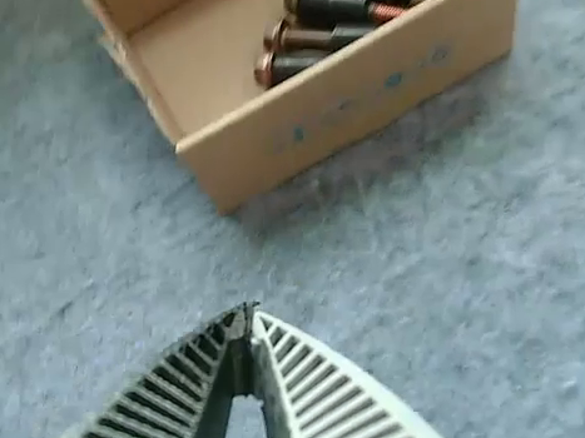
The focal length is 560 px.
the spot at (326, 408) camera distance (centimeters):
9.3
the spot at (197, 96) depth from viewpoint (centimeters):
28.8
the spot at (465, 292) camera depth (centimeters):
20.6
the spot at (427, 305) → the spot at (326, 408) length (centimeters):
12.2
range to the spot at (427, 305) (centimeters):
20.6
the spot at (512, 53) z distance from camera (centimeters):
25.5
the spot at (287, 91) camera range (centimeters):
20.9
